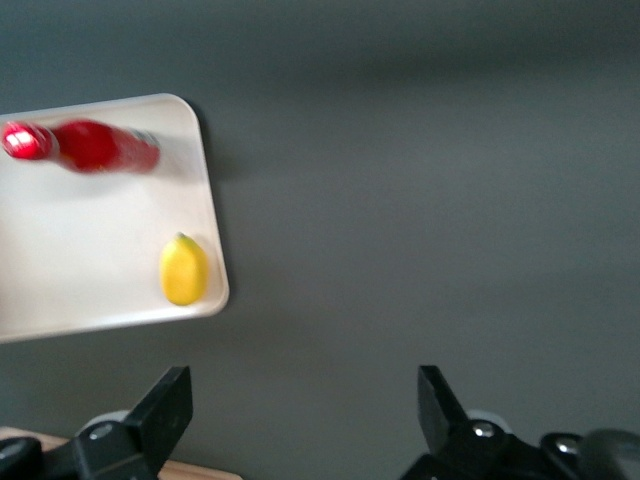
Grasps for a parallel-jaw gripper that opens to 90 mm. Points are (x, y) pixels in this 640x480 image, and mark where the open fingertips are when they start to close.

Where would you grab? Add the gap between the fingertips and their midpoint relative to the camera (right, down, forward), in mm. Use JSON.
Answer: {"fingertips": [[158, 265], [218, 275]], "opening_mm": 73, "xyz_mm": [-166, 36, 468]}

